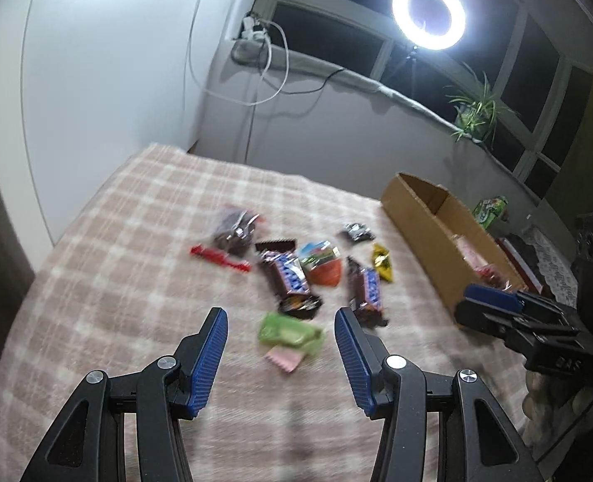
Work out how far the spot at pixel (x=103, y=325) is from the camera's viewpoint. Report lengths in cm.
Somewhere near 13.1 cm.
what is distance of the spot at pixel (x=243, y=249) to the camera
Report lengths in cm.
Somewhere near 21.6 cm.
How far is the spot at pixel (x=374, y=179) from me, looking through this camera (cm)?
Its depth is about 80.8 cm.
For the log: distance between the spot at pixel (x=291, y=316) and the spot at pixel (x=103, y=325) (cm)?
About 14.1 cm apart.
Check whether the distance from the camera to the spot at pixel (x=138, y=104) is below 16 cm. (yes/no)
no
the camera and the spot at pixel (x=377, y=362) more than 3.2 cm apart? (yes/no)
yes
